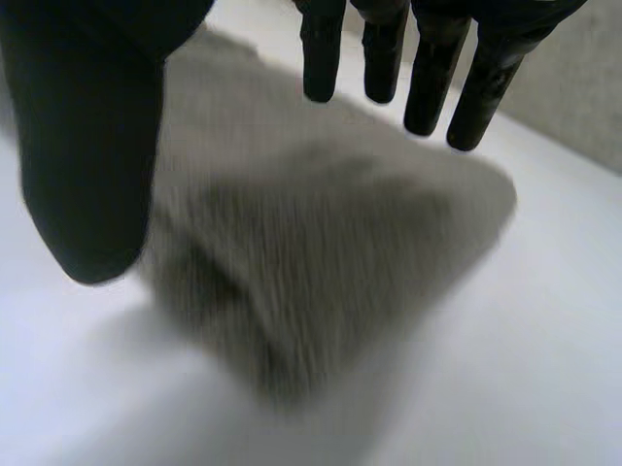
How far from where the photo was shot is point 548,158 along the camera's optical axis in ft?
1.731

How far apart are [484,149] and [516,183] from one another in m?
0.069

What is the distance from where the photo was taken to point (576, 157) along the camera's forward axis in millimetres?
550

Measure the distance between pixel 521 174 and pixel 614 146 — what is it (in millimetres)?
176

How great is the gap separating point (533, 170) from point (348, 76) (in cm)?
29.5

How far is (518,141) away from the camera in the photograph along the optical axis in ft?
1.789

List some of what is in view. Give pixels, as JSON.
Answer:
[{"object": "towel", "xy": [321, 252]}]

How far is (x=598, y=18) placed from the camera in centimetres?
51.0

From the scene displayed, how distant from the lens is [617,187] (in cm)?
50.7

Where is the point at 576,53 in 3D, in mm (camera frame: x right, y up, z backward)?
(378, 248, -533)

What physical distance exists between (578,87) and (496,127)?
0.122 meters

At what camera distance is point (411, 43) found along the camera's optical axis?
68.6 cm

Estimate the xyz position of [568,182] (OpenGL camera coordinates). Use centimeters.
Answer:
(33.7, 6.2, -49.1)

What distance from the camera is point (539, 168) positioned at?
50.1cm

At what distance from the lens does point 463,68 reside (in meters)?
0.640
